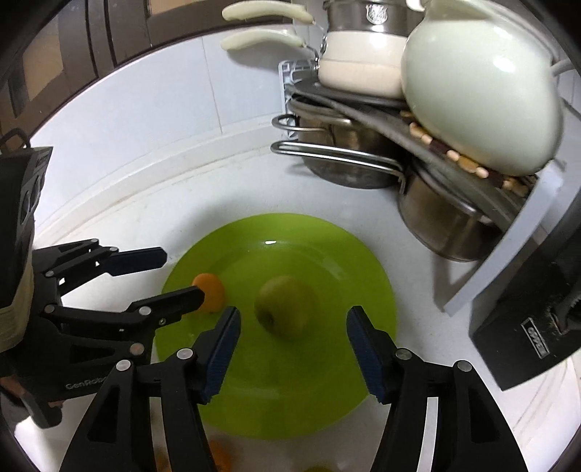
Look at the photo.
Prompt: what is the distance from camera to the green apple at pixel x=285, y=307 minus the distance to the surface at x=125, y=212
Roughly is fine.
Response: -154 millimeters

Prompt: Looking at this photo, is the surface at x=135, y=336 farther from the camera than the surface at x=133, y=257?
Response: no

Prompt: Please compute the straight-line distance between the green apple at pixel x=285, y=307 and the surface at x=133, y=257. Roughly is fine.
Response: 128 millimeters

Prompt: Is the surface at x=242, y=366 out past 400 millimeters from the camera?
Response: no

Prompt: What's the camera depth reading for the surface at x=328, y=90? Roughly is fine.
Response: 230 millimeters

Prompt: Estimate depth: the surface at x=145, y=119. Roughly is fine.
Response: 281 millimeters

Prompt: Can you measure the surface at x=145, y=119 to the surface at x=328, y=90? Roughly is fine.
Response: 311 millimeters

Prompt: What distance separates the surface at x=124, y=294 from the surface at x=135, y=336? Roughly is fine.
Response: 190 millimeters

